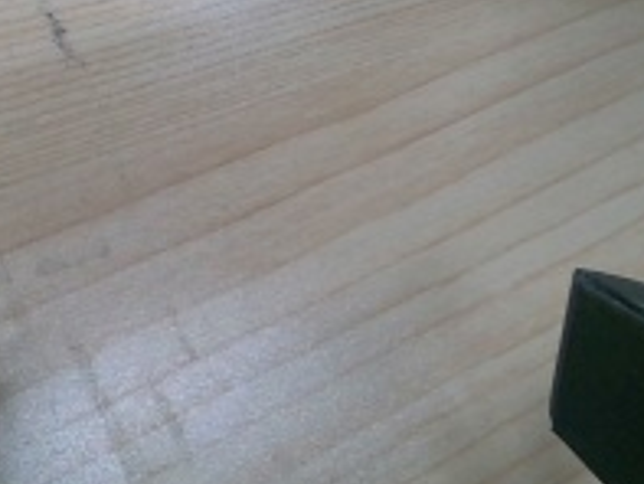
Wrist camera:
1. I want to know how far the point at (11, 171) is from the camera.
11.9 centimeters
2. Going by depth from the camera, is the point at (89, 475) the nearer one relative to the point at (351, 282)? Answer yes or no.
yes
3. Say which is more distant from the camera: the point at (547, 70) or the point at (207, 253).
the point at (547, 70)
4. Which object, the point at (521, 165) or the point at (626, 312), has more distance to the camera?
the point at (521, 165)
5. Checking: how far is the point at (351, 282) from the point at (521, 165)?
4.7 centimeters
